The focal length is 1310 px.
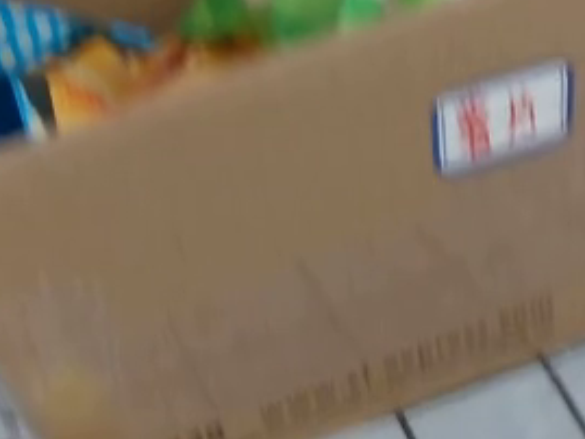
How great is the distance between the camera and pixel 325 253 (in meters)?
0.340

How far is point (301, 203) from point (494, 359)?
0.379ft

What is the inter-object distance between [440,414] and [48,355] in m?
0.136

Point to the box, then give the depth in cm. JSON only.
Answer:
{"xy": [312, 264], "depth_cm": 34.1}

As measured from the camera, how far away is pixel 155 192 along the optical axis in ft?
0.991

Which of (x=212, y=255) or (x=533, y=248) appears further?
(x=533, y=248)

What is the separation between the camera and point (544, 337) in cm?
41.0

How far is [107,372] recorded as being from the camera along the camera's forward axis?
0.342m

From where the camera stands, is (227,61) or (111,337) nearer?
(111,337)

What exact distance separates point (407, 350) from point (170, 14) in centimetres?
19.6

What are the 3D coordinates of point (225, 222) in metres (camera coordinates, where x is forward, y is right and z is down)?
(0.317, -0.016, 0.001)

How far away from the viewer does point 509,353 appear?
1.342 ft

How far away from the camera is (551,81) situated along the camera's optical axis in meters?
0.325

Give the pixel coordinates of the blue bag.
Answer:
(40, 66)

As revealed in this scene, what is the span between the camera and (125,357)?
13.40 inches

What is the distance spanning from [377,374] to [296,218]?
0.082 m

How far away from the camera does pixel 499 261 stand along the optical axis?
0.371 meters

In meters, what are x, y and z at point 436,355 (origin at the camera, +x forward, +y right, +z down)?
(0.394, 0.043, 0.041)
